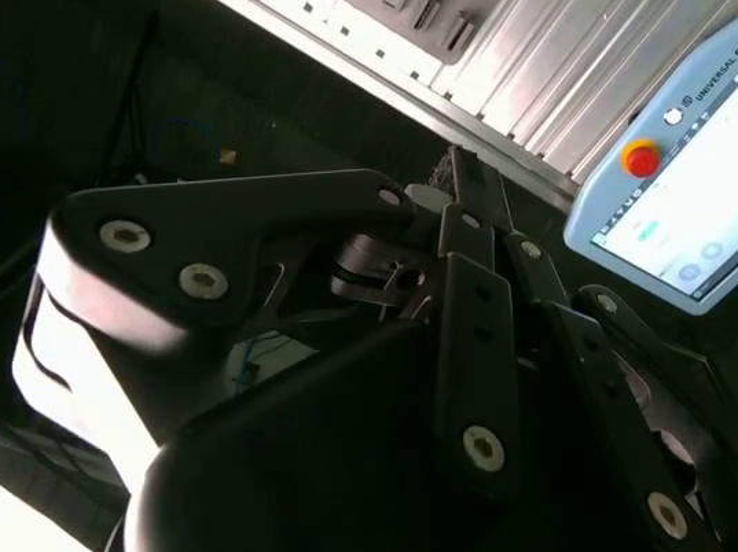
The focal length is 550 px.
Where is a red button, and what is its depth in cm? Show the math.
Position in the image: (642, 159)
Edge pixels: (626, 169), (658, 153)
Size in the image = √((658 - 626)² + (169 - 153)²) = 36 px
True size ≈ 3.3 cm
Distance = focal length · true size / size in the image = 550 · 3.3 / 36 = 50.4 cm
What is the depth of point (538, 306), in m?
0.11
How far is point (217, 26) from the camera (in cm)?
134.0
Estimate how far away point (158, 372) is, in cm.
7.2
